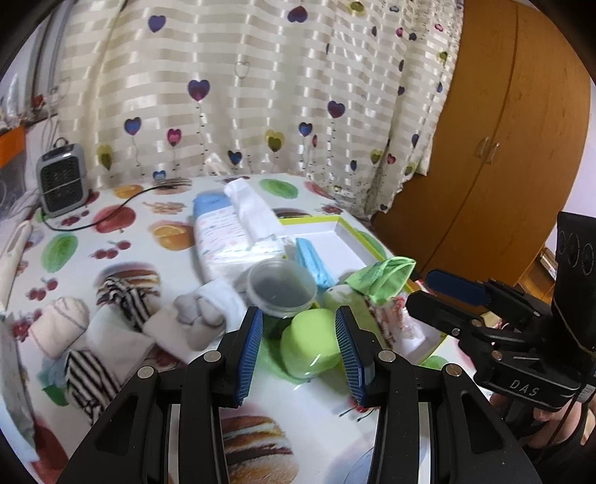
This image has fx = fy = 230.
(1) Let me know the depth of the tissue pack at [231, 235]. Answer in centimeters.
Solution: 24 cm
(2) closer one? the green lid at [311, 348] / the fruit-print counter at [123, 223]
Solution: the green lid
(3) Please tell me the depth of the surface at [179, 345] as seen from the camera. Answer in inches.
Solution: 7 in
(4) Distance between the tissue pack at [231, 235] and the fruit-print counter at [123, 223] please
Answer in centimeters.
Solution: 24 cm
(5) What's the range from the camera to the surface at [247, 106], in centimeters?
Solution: 53 cm
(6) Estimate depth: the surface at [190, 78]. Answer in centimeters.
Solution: 42 cm
